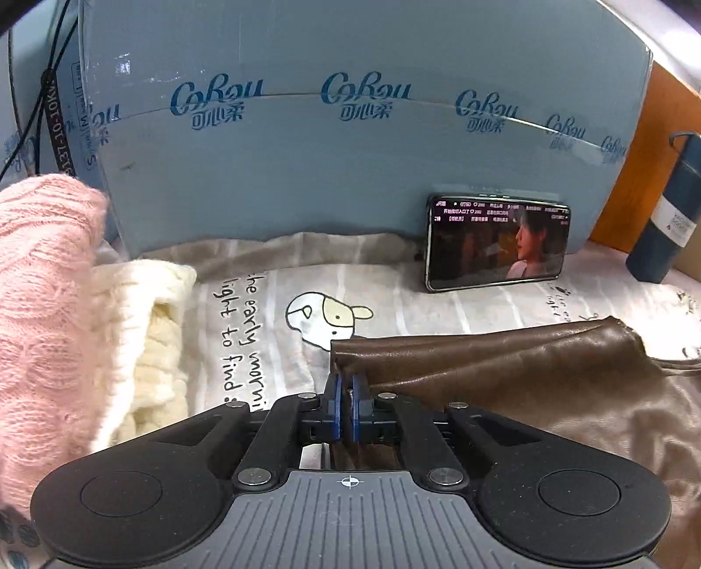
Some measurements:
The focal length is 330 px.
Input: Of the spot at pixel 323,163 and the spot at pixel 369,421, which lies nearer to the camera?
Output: Of the spot at pixel 323,163 and the spot at pixel 369,421, the one in front from the camera's view is the spot at pixel 369,421.
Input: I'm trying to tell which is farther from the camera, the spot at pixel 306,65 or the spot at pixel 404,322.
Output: Of the spot at pixel 306,65 and the spot at pixel 404,322, the one sitting further away is the spot at pixel 404,322.
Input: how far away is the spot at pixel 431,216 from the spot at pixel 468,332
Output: Straight-line distance, the spot at pixel 468,332 to the spot at pixel 431,216: 0.081 m.
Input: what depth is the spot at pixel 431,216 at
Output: The distance between the lens and the spot at pixel 431,216 is 0.209 m.
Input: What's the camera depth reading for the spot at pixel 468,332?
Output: The distance from the camera to the spot at pixel 468,332 is 0.205 m.
